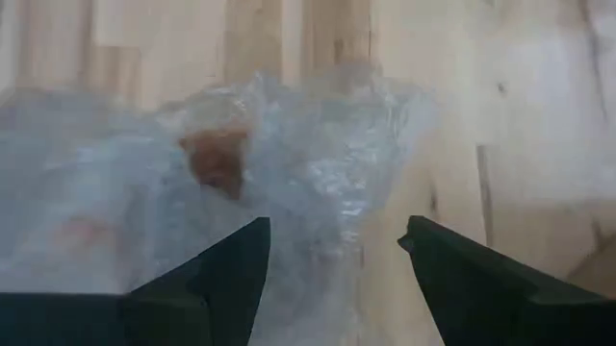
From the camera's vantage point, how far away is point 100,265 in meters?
0.201

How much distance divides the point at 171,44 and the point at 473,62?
27.2 cm

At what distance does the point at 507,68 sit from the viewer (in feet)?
1.022

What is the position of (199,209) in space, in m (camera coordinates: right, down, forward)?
(-0.076, 0.024, 0.218)

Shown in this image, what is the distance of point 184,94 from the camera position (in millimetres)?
226

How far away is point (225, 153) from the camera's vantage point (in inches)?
8.85

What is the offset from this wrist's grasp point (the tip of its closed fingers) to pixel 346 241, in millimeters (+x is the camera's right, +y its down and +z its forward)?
(19, 33, 129)

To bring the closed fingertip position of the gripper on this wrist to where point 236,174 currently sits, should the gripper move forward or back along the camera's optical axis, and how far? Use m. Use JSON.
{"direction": "forward", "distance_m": 0.116}

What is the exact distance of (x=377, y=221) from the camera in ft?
0.810

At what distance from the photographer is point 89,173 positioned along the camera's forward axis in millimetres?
207

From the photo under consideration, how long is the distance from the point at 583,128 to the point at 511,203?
5.30 inches

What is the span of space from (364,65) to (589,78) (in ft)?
0.890

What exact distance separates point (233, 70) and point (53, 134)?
0.128 metres

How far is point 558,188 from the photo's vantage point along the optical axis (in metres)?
0.300

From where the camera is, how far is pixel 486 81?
30.1 centimetres

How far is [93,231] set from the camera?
0.667 feet

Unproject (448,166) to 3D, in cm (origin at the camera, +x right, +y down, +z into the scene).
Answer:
(12.2, -0.7, 27.2)

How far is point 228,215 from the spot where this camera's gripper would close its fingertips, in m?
0.131

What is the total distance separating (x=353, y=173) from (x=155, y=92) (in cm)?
15.8

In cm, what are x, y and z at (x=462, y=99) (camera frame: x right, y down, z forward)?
(14.4, -7.0, 28.9)

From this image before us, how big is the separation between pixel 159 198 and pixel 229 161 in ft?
0.176

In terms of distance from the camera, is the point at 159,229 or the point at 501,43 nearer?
the point at 159,229

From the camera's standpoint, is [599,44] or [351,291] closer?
[351,291]

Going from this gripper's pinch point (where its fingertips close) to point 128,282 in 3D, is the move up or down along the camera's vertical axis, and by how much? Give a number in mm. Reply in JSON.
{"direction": "down", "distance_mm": 52}
